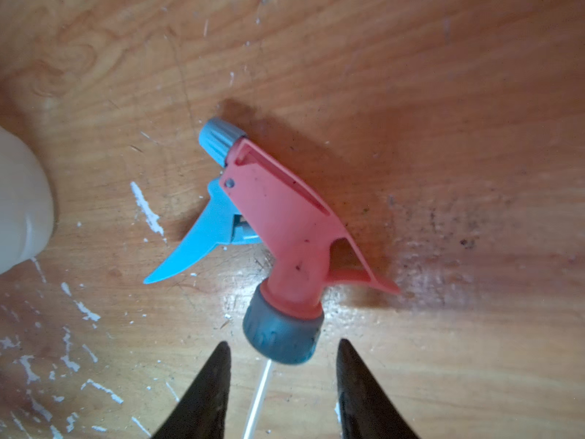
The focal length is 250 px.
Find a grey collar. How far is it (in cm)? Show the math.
Position in the image: (282, 331)
Endpoints: (245, 315), (316, 344)
Apparent span = √((316 − 245)² + (344 − 315)²) = 77 px
True span ≈ 2.8 cm
Depth = focal length × true span ÷ apparent span = 250 × 2.8 ÷ 77 = 9.1 cm
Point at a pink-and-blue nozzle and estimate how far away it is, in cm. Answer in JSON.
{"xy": [283, 221], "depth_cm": 8.8}
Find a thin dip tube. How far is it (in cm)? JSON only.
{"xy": [258, 391], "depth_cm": 14.0}
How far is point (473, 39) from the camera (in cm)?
7.8
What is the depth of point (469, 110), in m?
0.083
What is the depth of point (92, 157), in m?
0.126
